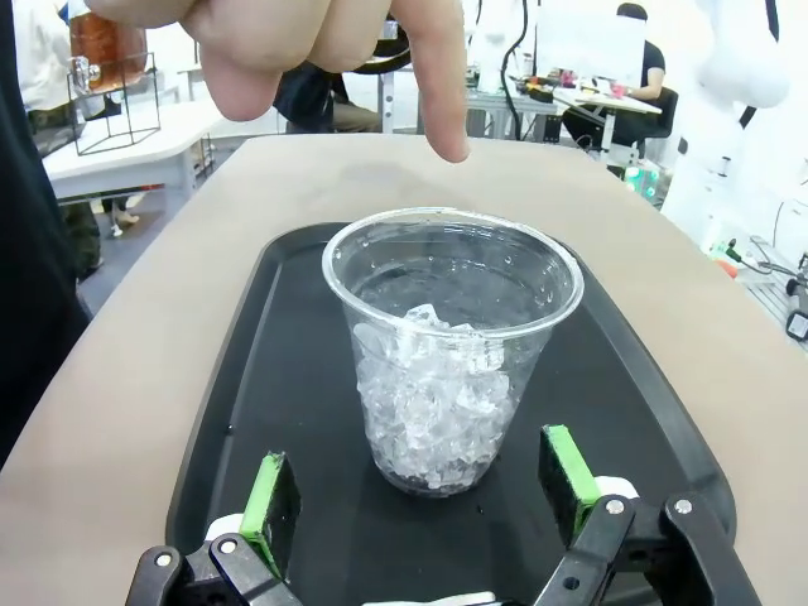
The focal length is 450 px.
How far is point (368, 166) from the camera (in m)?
0.573
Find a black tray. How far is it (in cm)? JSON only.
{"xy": [371, 543], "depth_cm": 18.0}
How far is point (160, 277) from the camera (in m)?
0.337
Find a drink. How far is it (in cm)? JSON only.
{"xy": [114, 47], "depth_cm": 56.3}
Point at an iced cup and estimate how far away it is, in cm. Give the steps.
Pixel: (456, 297)
Opposite edges: (435, 208), (499, 447)
Size in pixels = √((499 − 435)² + (447 − 208)²) = 247 px
True size ≈ 10.7 cm
Distance = focal length × true size / size in pixels = 450 × 10.7 / 247 = 19.5 cm
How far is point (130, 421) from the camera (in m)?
0.220
